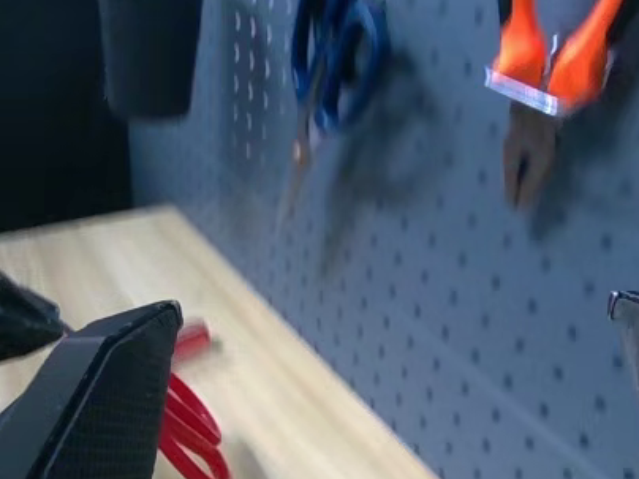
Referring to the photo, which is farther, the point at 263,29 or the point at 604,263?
the point at 263,29

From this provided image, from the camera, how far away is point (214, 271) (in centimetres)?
59.7

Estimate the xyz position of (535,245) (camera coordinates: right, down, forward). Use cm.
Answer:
(10.0, 0.3, 28.6)

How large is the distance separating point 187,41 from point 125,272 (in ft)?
0.771

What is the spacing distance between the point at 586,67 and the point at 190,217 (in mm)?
501

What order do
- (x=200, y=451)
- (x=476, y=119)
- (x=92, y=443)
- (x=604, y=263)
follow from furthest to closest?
1. (x=200, y=451)
2. (x=476, y=119)
3. (x=604, y=263)
4. (x=92, y=443)

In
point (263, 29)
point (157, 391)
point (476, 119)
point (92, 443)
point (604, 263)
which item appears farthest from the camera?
point (263, 29)

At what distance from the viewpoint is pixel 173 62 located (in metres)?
0.446

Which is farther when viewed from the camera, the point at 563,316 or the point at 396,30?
the point at 396,30

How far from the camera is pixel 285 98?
446 mm

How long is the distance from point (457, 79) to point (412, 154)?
53mm

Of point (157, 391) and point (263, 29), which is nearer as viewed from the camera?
point (157, 391)

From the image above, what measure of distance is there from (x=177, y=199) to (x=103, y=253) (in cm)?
11.2

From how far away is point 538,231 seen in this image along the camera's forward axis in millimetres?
284

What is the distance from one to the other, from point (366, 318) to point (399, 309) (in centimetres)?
4.1

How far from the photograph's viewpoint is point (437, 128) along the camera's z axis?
1.062 feet

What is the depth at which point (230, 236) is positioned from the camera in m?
0.591

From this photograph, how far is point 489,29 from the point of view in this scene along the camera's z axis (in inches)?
11.15

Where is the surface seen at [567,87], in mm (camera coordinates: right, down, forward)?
(92, -56, 231)

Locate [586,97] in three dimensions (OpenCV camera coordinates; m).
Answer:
(0.100, -0.053, 0.232)

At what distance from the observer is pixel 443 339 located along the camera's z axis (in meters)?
0.357

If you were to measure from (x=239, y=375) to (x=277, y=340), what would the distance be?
5.2 centimetres

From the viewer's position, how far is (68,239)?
0.629 m
